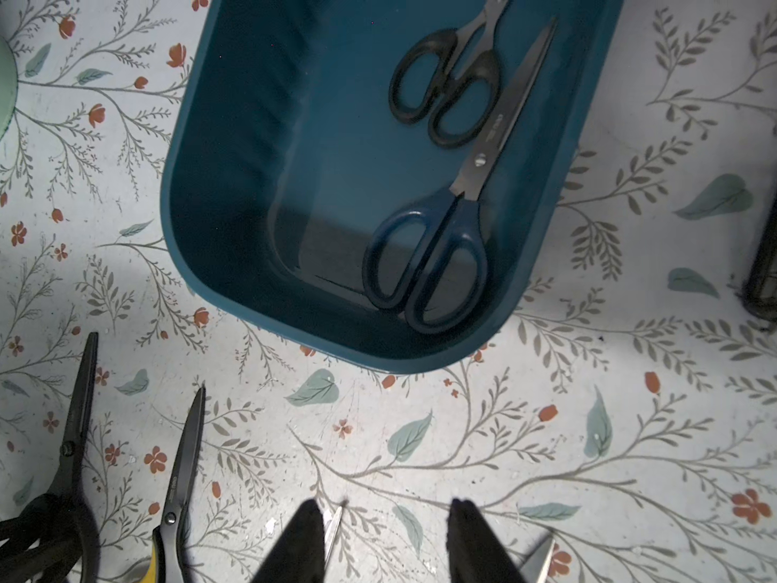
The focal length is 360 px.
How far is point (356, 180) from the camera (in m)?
0.21
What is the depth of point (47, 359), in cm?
26.1
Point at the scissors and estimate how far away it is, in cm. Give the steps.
Position in the image: (446, 43)
Edges: (421, 39), (499, 89)
Apparent size = sqrt((499 - 421)^2 + (89 - 39)^2) = 93 px
Actual size: about 5.2 cm
Depth = focal length * actual size / apparent size = 360 * 5.2 / 93 = 20.1 cm
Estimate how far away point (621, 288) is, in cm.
18.1
